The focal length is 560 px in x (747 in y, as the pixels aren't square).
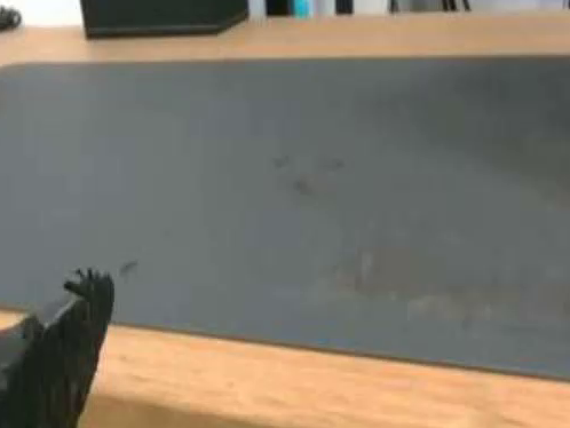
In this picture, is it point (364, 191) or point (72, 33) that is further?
point (72, 33)

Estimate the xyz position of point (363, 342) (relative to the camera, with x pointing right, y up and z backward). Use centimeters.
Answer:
(3.0, -3.7, -20.9)

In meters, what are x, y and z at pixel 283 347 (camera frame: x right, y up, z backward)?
(-0.001, -0.039, -0.213)

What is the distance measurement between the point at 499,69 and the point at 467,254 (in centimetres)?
28.2

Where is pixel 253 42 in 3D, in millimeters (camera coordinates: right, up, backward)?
(-37, 151, -679)

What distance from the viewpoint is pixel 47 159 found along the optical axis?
406 mm

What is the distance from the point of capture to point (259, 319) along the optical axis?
0.228 m

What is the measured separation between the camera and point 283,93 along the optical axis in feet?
1.582

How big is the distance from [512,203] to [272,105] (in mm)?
225

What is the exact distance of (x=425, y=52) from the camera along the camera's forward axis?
564 millimetres

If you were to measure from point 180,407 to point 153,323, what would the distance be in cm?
4.5

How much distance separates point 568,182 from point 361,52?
0.322 metres

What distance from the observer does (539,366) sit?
189 millimetres

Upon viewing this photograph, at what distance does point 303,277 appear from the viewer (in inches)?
9.79

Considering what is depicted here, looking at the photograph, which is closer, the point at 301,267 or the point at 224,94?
the point at 301,267

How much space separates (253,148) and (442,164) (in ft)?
0.416

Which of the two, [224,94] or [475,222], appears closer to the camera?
[475,222]

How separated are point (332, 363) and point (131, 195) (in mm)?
183

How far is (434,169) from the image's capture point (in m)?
0.325

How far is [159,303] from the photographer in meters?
0.244

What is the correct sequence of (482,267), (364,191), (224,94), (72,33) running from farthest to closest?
(72,33)
(224,94)
(364,191)
(482,267)

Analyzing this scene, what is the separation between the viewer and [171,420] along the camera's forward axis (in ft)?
0.648

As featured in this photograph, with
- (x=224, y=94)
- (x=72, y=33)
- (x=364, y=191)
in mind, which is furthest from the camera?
(x=72, y=33)
